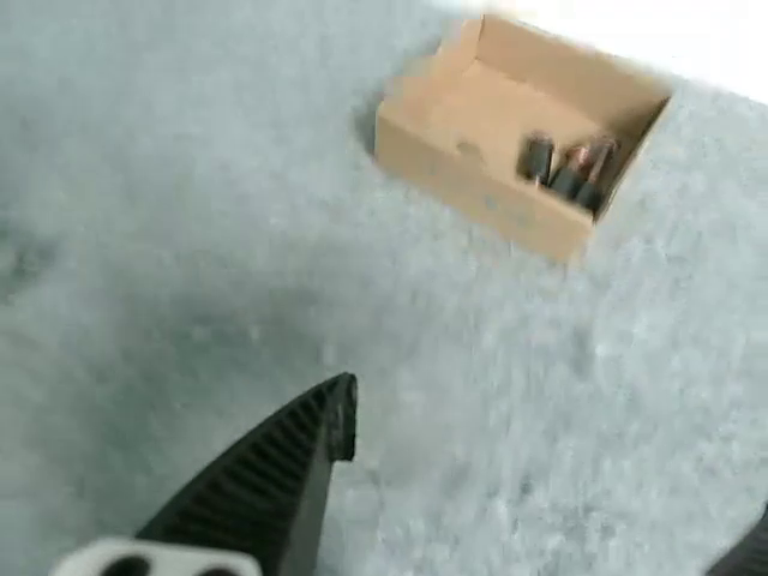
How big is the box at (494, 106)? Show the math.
Actual size ~ 16.2 cm
Edge pixels: (416, 62), (621, 179)
Size in the image = sqrt((621 - 416)**2 + (179 - 62)**2) = 236 px
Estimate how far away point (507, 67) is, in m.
0.43
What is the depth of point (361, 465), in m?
0.28
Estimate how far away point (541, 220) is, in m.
0.32
